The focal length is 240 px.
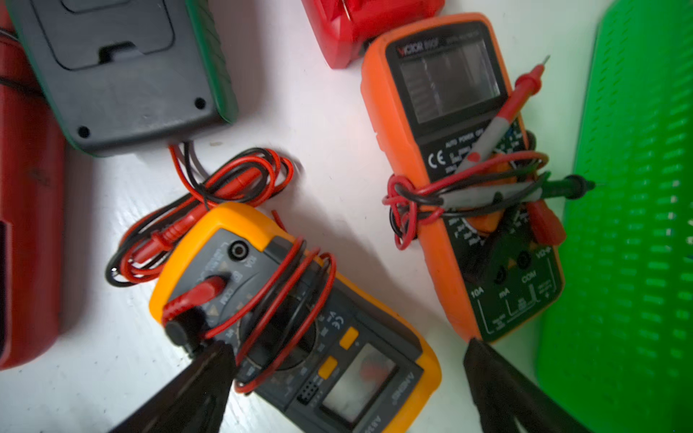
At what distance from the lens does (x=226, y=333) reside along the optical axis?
11.0 cm

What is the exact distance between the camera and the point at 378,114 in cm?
13.4

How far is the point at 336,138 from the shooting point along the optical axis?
0.166m

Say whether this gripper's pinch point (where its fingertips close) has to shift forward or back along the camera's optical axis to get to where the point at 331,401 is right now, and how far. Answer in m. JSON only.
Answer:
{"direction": "forward", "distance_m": 0.029}

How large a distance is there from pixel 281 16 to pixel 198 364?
195 mm

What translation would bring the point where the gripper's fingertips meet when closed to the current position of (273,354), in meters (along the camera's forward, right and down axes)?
(0.013, -0.034, 0.008)

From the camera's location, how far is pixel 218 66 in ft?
0.415

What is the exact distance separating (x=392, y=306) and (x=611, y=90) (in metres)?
0.202

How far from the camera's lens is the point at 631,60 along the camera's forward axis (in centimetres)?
15.5

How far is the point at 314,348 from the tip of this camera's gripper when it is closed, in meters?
0.030

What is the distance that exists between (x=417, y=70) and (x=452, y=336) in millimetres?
157

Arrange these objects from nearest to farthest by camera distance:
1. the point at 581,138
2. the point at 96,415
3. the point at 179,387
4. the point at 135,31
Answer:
1. the point at 179,387
2. the point at 135,31
3. the point at 96,415
4. the point at 581,138

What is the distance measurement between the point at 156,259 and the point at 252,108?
10.2 cm

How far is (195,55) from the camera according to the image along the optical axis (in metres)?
0.117

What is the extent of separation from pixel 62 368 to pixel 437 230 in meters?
0.221

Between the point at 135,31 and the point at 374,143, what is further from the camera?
the point at 374,143

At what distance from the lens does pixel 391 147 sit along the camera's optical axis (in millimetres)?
133

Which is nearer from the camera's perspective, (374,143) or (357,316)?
(357,316)

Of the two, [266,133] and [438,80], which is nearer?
[438,80]

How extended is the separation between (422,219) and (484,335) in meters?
0.071

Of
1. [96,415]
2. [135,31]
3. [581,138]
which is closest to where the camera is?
[135,31]

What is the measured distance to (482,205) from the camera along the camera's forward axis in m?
0.115

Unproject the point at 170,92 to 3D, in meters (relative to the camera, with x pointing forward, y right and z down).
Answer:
(0.118, -0.086, -0.055)

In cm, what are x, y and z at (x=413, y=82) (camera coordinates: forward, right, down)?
(12.5, 3.4, -6.3)

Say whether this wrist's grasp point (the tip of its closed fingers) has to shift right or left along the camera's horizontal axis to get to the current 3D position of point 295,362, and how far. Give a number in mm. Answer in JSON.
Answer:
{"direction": "left", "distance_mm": 26}

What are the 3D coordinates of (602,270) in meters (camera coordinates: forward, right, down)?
(0.135, 0.142, 0.029)

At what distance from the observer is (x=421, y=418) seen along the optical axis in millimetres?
161
